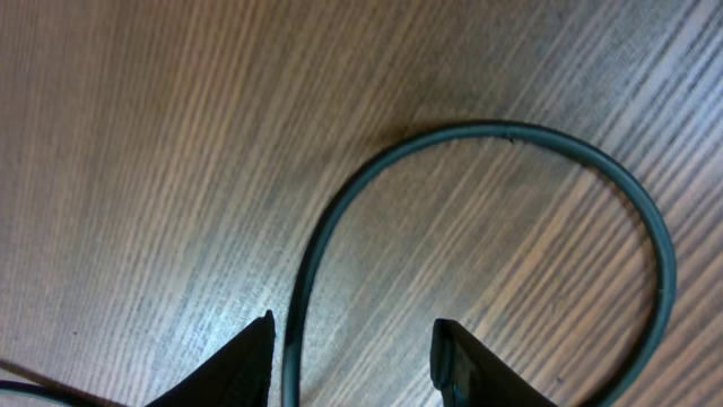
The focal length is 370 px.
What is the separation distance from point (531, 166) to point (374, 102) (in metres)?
0.060

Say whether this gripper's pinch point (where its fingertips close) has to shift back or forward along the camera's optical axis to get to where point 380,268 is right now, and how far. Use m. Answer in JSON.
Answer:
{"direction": "forward", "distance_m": 0.051}

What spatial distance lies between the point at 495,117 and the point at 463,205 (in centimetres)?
3.3

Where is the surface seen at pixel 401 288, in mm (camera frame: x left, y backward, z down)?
(-18, -148, 35)

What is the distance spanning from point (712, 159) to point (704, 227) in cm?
2.4

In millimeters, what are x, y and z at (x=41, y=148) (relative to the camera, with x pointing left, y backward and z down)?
(128, -147, -22)

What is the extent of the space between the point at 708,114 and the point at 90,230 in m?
0.235

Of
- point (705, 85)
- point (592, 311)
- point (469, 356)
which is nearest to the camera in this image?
point (469, 356)

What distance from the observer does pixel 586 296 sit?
0.461ft

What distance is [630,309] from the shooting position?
14.0 centimetres

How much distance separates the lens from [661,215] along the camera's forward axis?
0.422 feet

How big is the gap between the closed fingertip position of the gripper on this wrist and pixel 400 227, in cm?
5.5

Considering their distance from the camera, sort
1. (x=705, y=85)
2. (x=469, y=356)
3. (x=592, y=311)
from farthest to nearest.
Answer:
(x=592, y=311) → (x=705, y=85) → (x=469, y=356)

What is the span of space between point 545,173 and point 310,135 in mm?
85

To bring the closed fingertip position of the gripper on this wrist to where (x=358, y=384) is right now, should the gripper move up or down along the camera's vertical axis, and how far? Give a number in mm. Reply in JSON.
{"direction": "down", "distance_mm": 47}

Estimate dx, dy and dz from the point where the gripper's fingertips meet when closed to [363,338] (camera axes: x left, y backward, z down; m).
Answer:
(-0.003, -0.061, 0.023)

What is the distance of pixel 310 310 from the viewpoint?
15.4 cm

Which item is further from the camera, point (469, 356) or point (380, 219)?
point (380, 219)

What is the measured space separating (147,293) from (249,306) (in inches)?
1.85

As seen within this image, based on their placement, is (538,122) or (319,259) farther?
(319,259)

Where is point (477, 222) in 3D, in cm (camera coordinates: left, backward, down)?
(-4.5, -13.7, 0.7)

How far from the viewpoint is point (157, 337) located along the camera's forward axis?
0.167 m

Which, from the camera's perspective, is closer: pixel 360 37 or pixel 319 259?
pixel 360 37

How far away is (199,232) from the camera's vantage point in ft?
0.493

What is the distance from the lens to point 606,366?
0.485 ft

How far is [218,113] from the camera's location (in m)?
0.135

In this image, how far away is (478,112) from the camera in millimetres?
125
